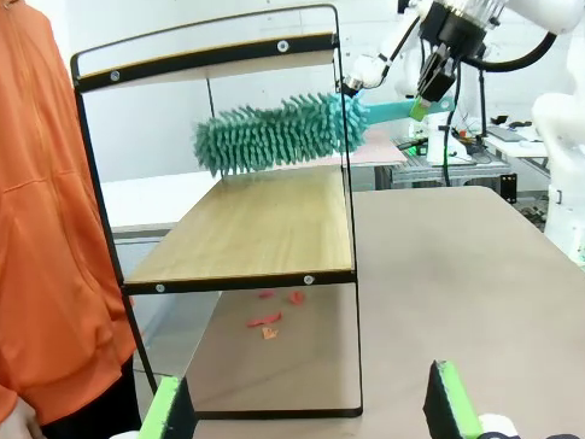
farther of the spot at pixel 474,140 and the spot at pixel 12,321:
The spot at pixel 474,140.
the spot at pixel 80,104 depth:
0.3m.
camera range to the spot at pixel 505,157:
2.0m.
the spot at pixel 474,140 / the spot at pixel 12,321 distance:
2.3m.
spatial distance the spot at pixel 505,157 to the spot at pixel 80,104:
2.1m.
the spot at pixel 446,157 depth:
1.9m.
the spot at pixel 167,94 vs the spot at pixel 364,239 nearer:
The spot at pixel 364,239.
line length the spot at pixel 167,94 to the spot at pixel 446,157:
1.8m.
